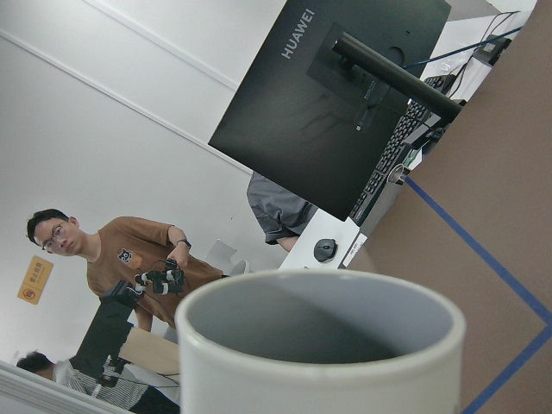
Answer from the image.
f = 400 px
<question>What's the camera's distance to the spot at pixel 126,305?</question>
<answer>The picture puts the spot at pixel 126,305 at a depth of 152.4cm.</answer>
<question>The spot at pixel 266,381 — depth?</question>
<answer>From the lens, the spot at pixel 266,381 is about 9.1cm away.</answer>
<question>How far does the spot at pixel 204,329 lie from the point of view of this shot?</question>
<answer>The picture puts the spot at pixel 204,329 at a depth of 14.0cm.</answer>
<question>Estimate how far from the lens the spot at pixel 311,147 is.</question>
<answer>The spot at pixel 311,147 has a depth from the camera of 77.7cm.</answer>
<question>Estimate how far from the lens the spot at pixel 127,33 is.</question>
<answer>The estimated depth of the spot at pixel 127,33 from the camera is 236.5cm.</answer>
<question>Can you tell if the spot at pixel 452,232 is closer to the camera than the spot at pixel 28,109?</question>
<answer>yep</answer>
